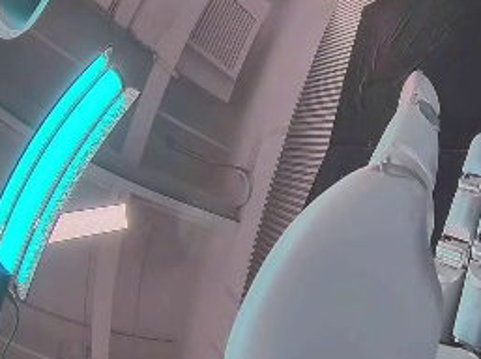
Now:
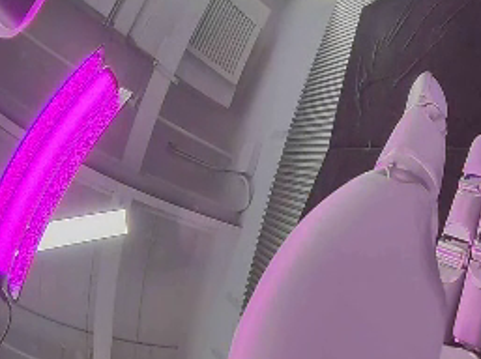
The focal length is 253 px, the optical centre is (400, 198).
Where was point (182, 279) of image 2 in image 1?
[180, 273]
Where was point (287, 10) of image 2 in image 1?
[287, 5]
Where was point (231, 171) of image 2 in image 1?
[230, 165]
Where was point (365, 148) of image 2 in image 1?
[365, 147]
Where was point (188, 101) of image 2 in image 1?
[187, 96]
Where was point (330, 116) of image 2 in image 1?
[330, 114]
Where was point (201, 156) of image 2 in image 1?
[200, 150]
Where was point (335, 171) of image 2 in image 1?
[335, 169]
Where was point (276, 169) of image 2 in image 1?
[275, 165]
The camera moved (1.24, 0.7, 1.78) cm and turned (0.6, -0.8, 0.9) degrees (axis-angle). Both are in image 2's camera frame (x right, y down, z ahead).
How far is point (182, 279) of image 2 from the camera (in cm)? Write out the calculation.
Match in image 1: (180, 273)
Lens distortion: too large to triangulate
Estimated depth ≈ 125.7 cm
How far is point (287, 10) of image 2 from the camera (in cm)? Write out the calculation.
Match in image 1: (287, 5)
Lens distortion: too large to triangulate
Estimated depth ≈ 199.7 cm
